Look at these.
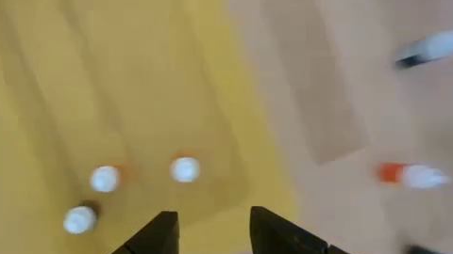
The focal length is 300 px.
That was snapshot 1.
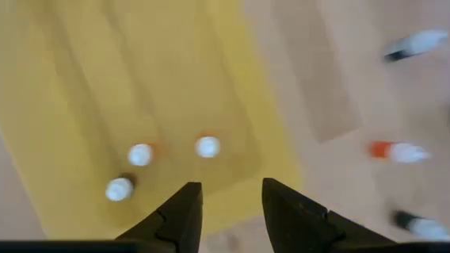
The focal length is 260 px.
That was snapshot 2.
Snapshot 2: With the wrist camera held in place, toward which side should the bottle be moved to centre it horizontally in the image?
left

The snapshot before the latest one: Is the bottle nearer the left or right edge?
right

